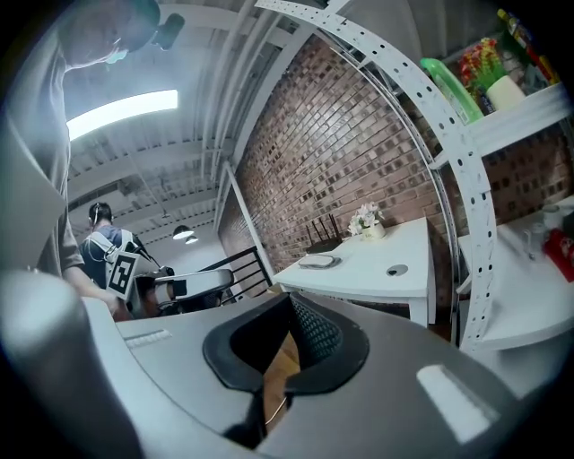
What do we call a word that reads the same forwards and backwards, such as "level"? It is called a palindrome.
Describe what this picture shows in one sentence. A fisheye view from a gripper shows an indoor room with a brick wall, a white desk, white metal shelving and people on the left.
Say the depth of the point at [237, 139]. 223.1 cm.
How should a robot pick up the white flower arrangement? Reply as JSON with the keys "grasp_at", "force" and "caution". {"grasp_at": "the pot or base", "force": "gentle", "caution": "keep it upright and avoid crushing the petals"}
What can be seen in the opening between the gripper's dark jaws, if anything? Something brown, not clearly identifiable
